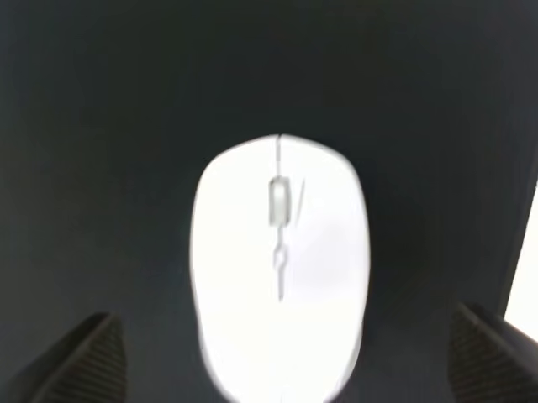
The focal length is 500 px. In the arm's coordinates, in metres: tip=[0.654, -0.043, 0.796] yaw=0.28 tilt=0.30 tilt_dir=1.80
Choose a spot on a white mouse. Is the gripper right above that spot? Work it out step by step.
White mouse: pixel (281, 340)
Where the gripper would land: (275, 264)
Error right in the image ≈ 0.003 m
Error up in the image ≈ -0.031 m
Image right, in the arm's axes = (cos(yaw), sin(yaw)) = (cos(0.28), sin(0.28)) = (0.961, 0.276)
Image up, in the arm's axes = (-sin(yaw), cos(yaw)) = (-0.276, 0.961)
Move = error right × image right + error up × image up = 0.003 × (0.961, 0.276) + (-0.031) × (-0.276, 0.961) = (0.011, -0.029) m
Goal = tip + move = (0.654, -0.043) + (0.011, -0.029) = (0.665, -0.072) m
Length of the move = √(0.011² + (-0.029)²) = 0.031 m
Lined up (within 0.02 m)? 0.031 ≥ 0.02, so no
